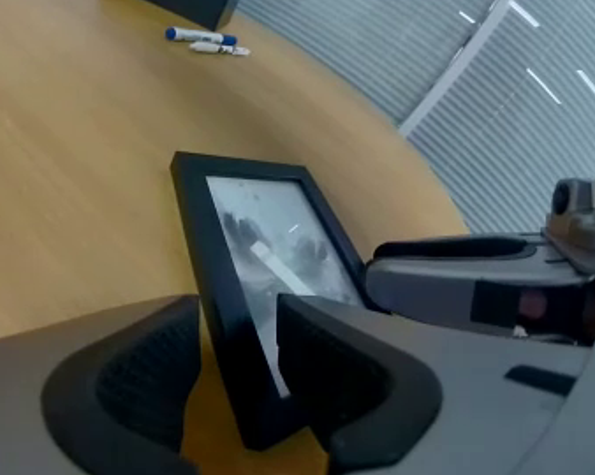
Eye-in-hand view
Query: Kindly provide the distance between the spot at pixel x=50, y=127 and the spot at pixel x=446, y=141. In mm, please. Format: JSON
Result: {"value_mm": 887}
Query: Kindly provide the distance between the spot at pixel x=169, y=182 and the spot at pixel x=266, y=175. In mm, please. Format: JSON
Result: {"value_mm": 67}
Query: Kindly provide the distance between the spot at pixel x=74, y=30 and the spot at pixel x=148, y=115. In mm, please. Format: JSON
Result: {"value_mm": 162}
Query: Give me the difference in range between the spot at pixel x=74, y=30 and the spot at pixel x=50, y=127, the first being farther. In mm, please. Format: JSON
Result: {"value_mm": 50}
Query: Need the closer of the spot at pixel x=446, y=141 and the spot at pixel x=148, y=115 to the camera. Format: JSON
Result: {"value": "spot at pixel x=148, y=115"}
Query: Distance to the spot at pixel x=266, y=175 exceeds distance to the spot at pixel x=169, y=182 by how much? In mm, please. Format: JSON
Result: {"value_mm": 37}
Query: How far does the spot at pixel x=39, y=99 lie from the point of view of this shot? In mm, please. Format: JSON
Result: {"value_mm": 108}
